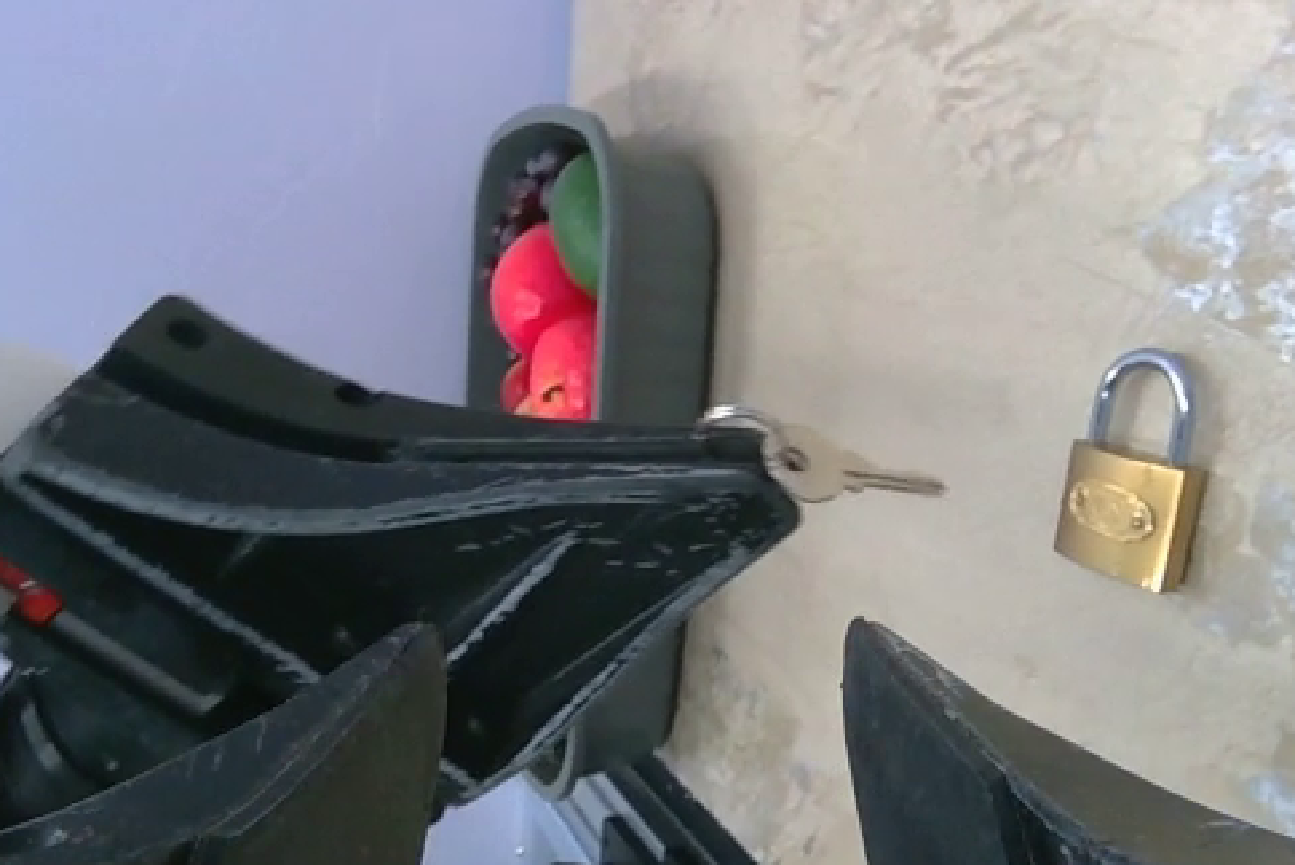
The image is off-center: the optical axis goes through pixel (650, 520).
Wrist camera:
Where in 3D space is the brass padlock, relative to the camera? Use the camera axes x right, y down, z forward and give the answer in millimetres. (119, -2, 260)
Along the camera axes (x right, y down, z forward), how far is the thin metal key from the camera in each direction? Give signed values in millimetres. (26, -9, 172)
